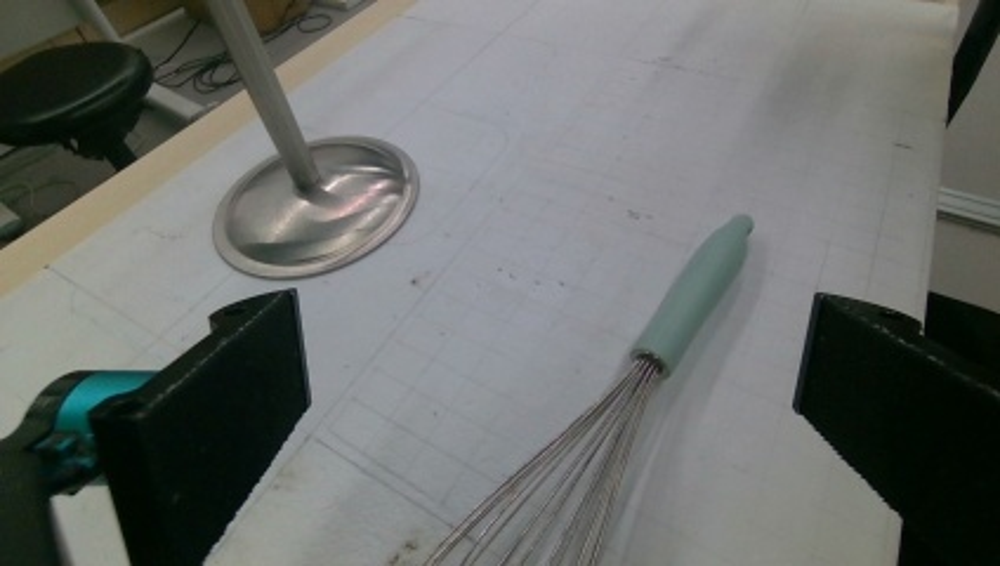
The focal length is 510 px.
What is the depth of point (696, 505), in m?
0.220
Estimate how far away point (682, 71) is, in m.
0.438
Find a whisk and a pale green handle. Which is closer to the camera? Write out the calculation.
Whisk: at (538, 522), depth ~ 22.1 cm
Pale green handle: at (713, 265), depth ~ 27.8 cm
Compare the depths: 22.1 < 27.8
Closer to the camera: whisk
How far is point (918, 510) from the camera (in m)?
0.068
